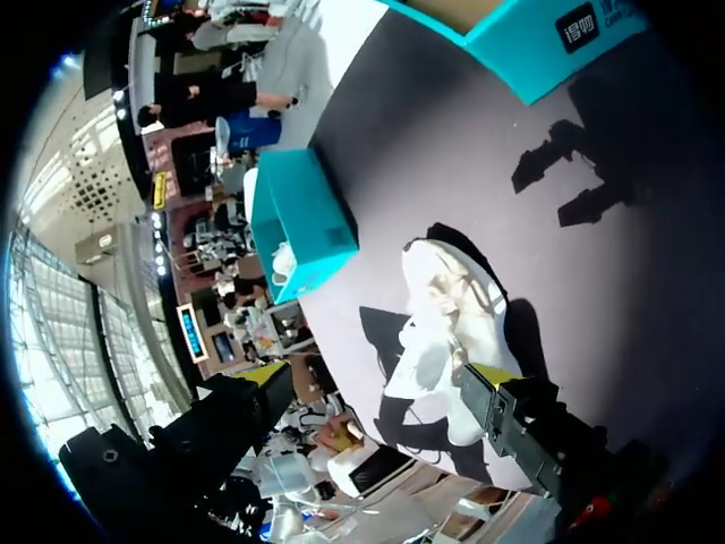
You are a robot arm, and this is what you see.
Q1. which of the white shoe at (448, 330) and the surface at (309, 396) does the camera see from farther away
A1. The surface at (309, 396)

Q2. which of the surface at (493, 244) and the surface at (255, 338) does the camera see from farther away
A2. The surface at (255, 338)

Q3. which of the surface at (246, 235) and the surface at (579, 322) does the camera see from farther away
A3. The surface at (246, 235)

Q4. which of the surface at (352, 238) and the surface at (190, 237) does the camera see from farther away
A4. The surface at (190, 237)

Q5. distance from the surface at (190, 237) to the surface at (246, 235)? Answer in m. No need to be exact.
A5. Approx. 1.2 metres

